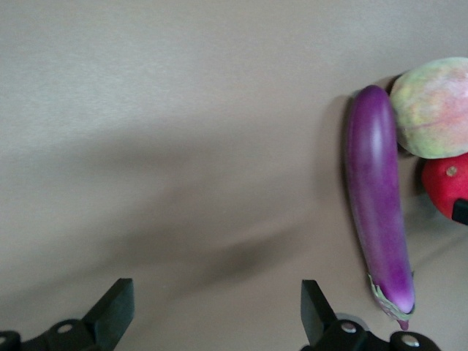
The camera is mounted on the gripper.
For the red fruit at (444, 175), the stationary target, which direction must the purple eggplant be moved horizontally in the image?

right

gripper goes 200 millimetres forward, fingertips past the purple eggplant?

Yes

